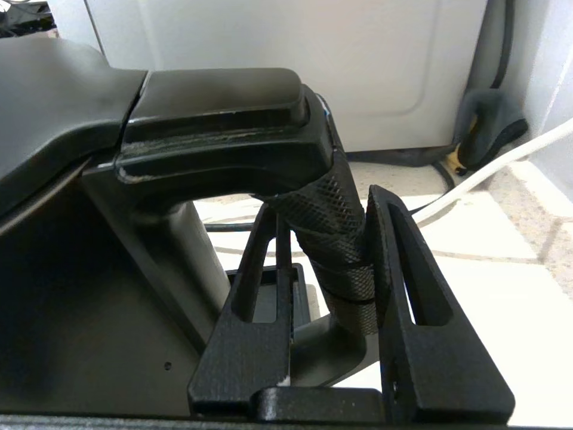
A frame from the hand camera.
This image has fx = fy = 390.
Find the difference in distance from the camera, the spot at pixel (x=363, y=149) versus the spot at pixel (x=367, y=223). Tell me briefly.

Looks like 26.2 centimeters.

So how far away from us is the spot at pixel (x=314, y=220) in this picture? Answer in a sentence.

The spot at pixel (x=314, y=220) sits about 9.6 centimeters away.

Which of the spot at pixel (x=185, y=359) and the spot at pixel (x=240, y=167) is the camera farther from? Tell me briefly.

Probably the spot at pixel (x=185, y=359).

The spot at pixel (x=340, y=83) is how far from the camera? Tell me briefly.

About 32.5 centimeters from the camera.

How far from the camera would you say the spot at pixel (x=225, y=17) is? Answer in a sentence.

It's about 28.6 centimeters away.

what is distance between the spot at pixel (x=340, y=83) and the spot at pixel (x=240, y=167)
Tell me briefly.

Around 26.8 centimeters, point to point.

